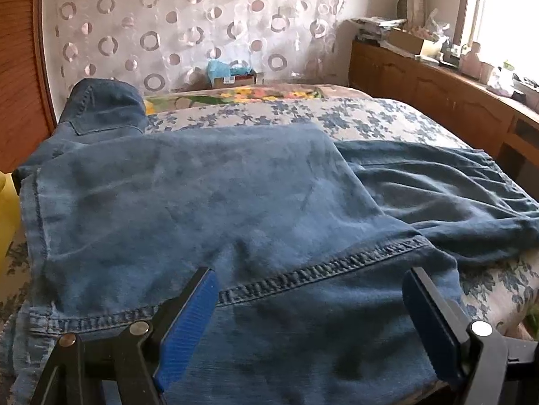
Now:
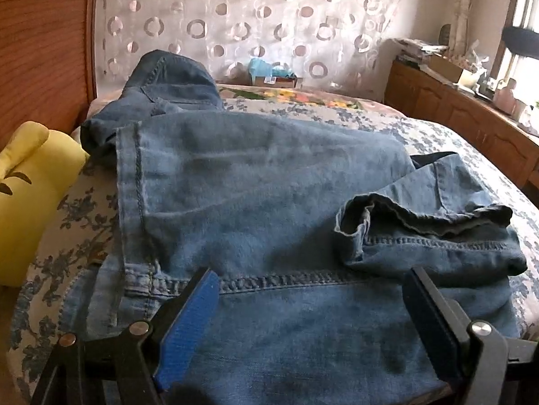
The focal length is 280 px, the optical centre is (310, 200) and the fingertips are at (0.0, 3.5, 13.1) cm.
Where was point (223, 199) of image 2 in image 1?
[107, 233]
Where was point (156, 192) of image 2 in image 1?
[56, 235]
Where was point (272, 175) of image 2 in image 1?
[158, 197]
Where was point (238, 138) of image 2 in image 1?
[125, 165]
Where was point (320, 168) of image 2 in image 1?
[204, 179]
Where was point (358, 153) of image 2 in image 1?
[258, 152]
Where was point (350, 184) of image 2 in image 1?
[250, 189]
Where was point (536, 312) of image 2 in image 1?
[505, 307]
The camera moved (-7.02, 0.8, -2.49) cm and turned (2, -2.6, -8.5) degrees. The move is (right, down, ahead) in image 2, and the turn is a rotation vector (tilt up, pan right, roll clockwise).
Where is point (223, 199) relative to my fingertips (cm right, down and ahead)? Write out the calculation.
In image 1: (107, 233)
Lens distortion: too large to triangulate
Depth by eye ≈ 18.2 cm
Right of the camera = (x - centre x) · depth / focal length = (223 - 310) · 18.2 / 280 = -5.7 cm
Down from the camera = (y - centre y) · depth / focal length = (199 - 200) · 18.2 / 280 = -0.1 cm
Offset = (right, down, depth) - fingertips = (-5.7, -0.1, 18.2) - (0.0, 3.5, 13.1) = (-5.7, -3.6, 5.1) cm
Between the fingers? no
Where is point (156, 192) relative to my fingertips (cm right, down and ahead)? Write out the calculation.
In image 1: (56, 235)
Lens distortion: too large to triangulate
Depth by eye ≈ 16.3 cm
Right of the camera ≈ -10.1 cm
Down from the camera ≈ -0.5 cm
Offset = (right, down, depth) - fingertips = (-10.1, -0.5, 16.3) - (0.0, 3.5, 13.1) = (-10.1, -4.0, 3.2) cm
Between the fingers? no
